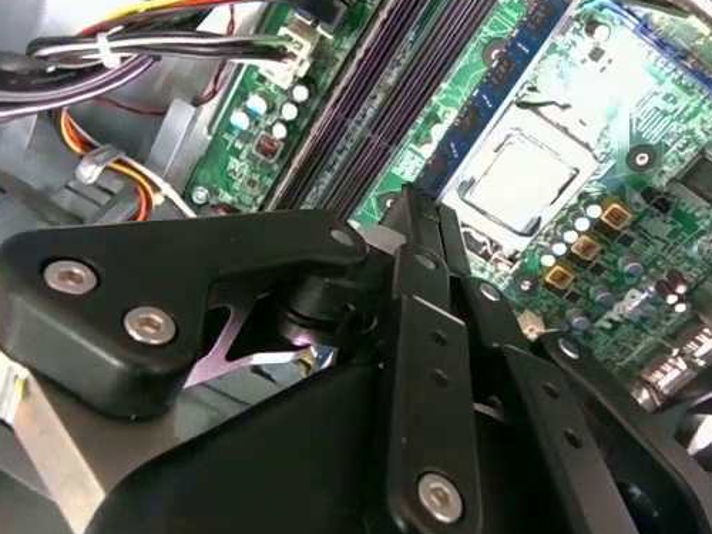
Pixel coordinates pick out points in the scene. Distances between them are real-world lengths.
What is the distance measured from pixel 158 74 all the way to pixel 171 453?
21.7 cm

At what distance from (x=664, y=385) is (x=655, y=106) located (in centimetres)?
14.3

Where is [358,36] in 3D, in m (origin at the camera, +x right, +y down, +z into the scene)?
(0.001, -0.087, 0.213)

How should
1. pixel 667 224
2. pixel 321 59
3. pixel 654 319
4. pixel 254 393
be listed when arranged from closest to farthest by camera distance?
pixel 321 59
pixel 667 224
pixel 654 319
pixel 254 393

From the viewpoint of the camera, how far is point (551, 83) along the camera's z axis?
8.55 inches

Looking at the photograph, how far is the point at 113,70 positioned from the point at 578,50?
6.53 inches

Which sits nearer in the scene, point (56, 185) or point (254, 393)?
point (56, 185)

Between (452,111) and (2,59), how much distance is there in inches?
6.11

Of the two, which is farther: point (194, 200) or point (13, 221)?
point (194, 200)

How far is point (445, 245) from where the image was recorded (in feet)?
0.477

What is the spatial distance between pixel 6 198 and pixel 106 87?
51mm

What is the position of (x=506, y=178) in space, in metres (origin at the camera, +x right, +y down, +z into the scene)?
(0.063, -0.037, 0.233)

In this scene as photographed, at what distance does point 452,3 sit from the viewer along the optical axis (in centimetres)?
20.3

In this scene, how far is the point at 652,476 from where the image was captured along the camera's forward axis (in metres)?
0.097

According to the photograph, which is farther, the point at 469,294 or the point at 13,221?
the point at 13,221

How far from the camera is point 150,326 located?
0.076 m

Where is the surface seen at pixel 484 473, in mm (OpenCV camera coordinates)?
(19, 30, 82)

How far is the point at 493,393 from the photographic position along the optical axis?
0.101 m

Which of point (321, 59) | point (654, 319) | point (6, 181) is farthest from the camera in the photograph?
point (654, 319)

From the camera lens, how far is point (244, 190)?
0.827 ft

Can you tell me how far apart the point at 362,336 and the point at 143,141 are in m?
0.187

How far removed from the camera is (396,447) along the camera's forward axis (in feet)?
0.226

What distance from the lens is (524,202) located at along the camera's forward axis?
23.8cm
